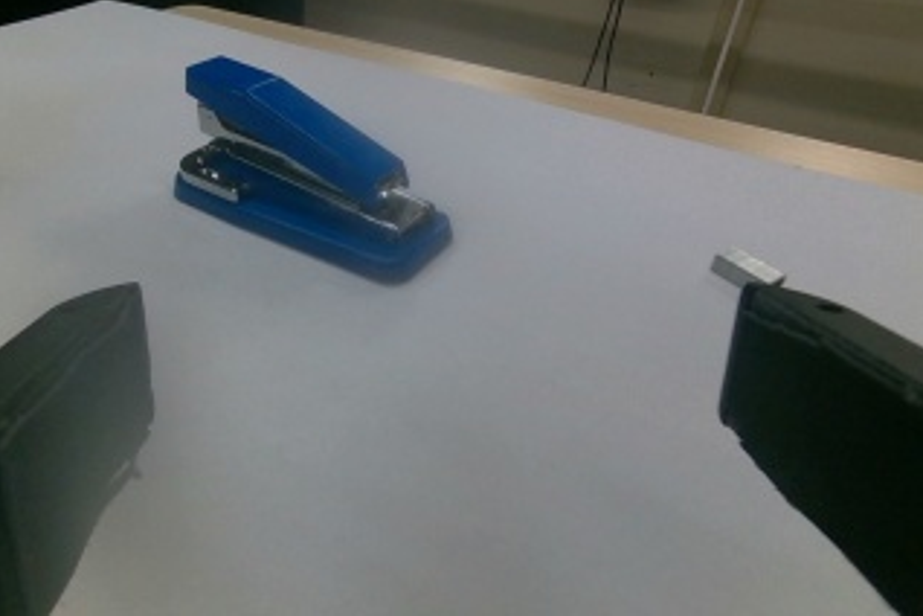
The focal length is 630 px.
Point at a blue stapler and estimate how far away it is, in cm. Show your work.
Position in the image: (288, 172)
Edges: (283, 243), (334, 113)
Apparent size = sqrt((334 - 283)**2 + (243 - 113)**2) = 140 px
Real size ~ 5.9 cm
Depth = focal length * real size / apparent size = 630 * 5.9 / 140 = 26.6 cm
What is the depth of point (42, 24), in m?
0.545
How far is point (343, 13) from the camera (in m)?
1.666
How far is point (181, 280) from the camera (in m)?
0.254
